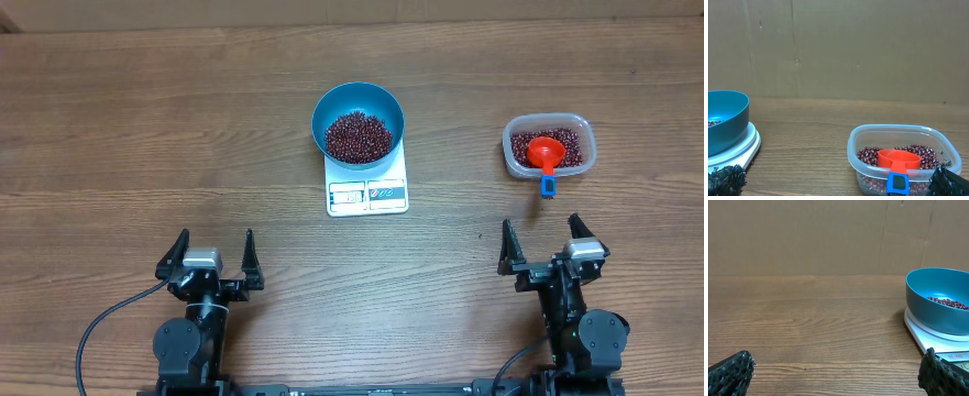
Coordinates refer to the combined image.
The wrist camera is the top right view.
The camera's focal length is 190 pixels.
the tub @ (868, 185) fingertip range:
203 mm
